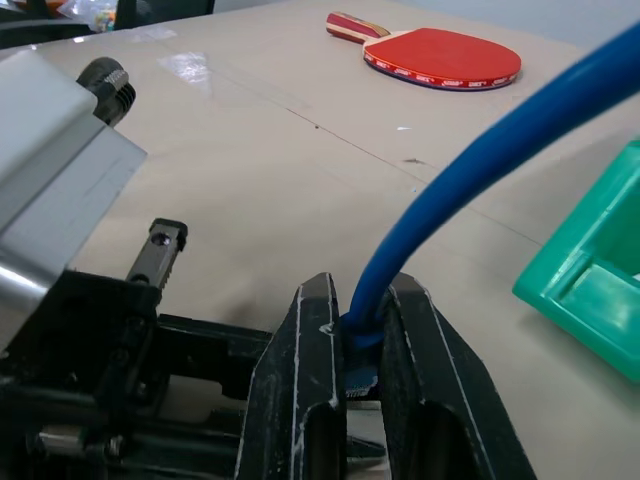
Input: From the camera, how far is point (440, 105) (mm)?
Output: Somewhere near 340 millimeters.
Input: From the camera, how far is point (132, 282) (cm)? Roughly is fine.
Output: Roughly 12 centimeters.
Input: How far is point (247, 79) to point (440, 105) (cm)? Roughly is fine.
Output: Straight line: 19 centimeters.
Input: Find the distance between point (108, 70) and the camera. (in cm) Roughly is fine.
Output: Point (108, 70) sits about 10 centimeters away.
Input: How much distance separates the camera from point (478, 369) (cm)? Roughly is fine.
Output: The depth is 6 centimeters.
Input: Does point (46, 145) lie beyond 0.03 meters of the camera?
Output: yes
